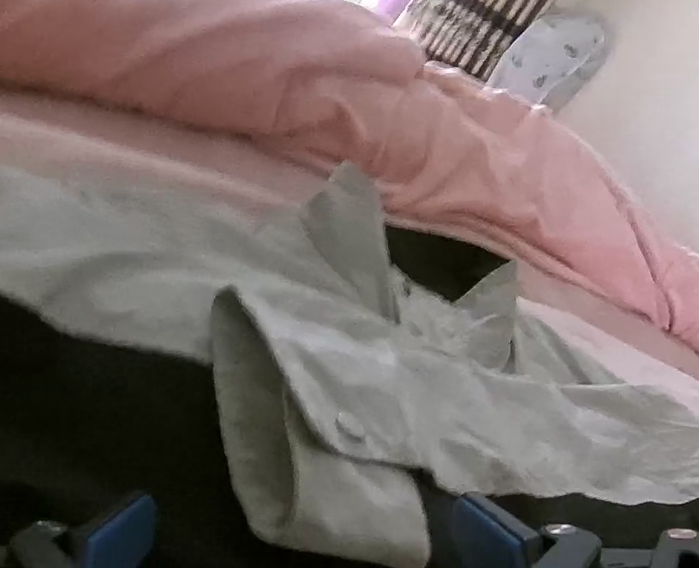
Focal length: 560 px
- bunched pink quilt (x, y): 184,58
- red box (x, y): Red box not found.
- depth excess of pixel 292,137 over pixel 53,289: 312 mm.
